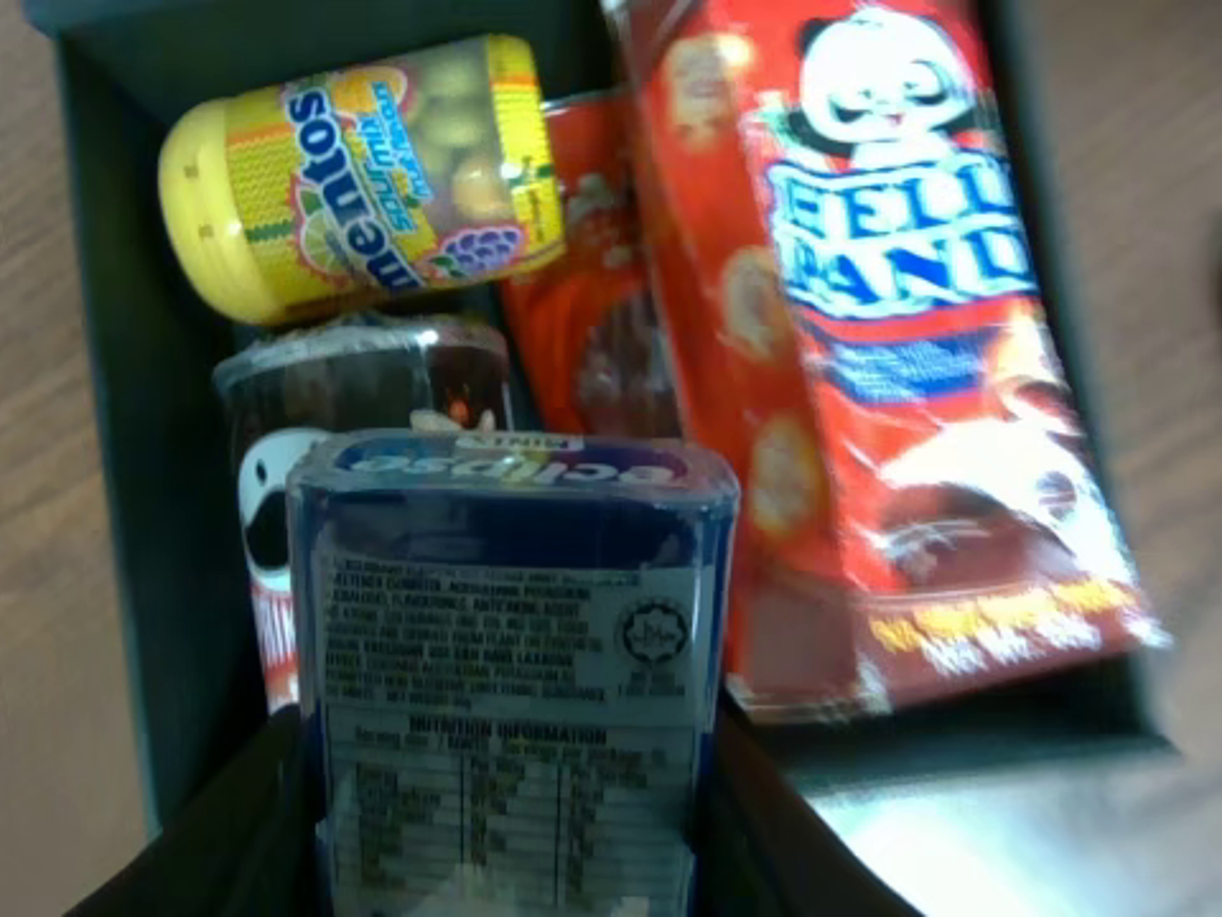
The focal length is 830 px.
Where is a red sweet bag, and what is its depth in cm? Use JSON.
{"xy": [933, 571], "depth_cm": 12.8}
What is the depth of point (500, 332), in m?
0.199
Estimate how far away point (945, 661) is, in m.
0.128
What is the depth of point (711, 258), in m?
0.148
